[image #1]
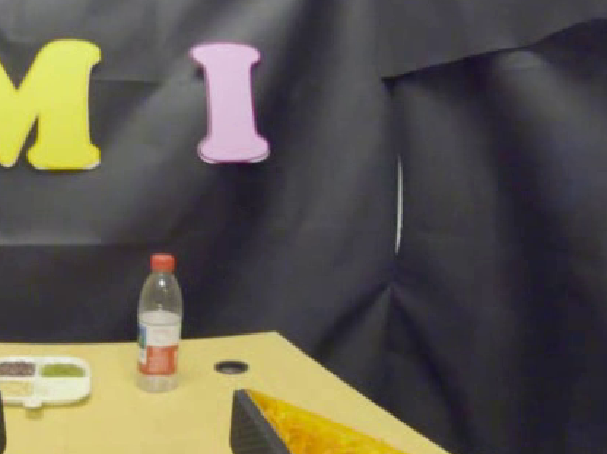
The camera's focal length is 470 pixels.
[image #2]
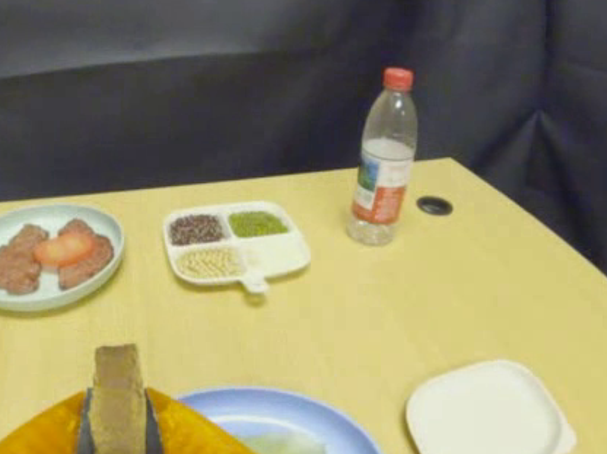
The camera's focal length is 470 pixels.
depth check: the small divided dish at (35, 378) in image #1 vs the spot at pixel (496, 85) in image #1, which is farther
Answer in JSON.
{"value": "spot at pixel (496, 85) in image #1"}

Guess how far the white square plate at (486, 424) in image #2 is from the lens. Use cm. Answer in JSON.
{"value_cm": 36.1}

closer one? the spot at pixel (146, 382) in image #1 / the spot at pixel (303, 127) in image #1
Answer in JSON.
{"value": "spot at pixel (146, 382) in image #1"}

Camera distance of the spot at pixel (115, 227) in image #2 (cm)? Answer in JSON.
{"value_cm": 54.4}

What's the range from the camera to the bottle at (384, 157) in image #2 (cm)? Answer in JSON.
{"value_cm": 54.8}

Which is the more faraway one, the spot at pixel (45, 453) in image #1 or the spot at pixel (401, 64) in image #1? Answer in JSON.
{"value": "spot at pixel (401, 64) in image #1"}

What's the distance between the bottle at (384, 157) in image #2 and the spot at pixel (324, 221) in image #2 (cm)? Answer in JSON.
{"value_cm": 16.1}

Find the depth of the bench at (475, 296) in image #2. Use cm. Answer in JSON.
{"value_cm": 53.6}

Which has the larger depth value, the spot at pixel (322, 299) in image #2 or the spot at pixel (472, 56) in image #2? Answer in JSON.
{"value": "spot at pixel (472, 56) in image #2"}

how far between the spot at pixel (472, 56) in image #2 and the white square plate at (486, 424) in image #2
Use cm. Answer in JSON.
{"value_cm": 88.0}

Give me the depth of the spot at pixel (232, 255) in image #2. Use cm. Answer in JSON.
{"value_cm": 54.5}

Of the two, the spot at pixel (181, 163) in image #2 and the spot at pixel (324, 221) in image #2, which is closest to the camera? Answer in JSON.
{"value": "spot at pixel (324, 221) in image #2"}

